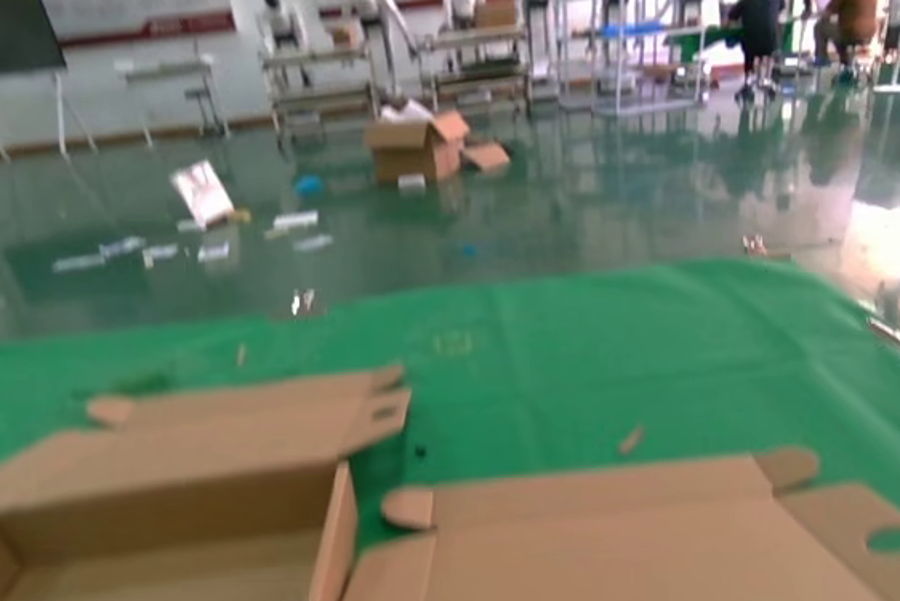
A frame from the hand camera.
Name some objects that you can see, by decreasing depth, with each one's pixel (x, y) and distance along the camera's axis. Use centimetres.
- brown cardboard box: [343, 36]; 619.3 cm
- blue plastic object: [650, 28]; 581.9 cm
- stool: [857, 69]; 575.7 cm
- blue plastic object: [308, 185]; 478.3 cm
- brown cardboard box: [431, 149]; 419.7 cm

